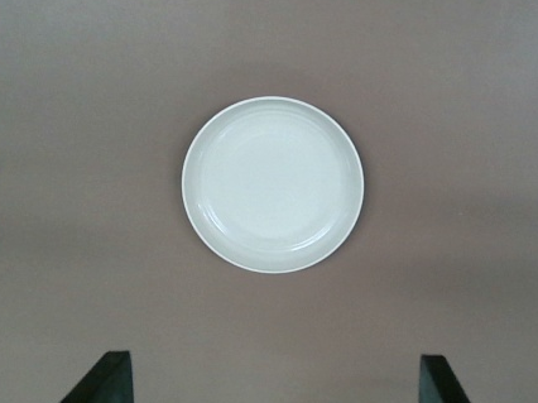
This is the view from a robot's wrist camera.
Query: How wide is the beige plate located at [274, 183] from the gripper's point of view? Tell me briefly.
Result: The width across the beige plate located at [274, 183] works out to 200 mm.
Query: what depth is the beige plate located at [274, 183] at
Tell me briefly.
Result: The z-distance from the camera to the beige plate located at [274, 183] is 555 mm.
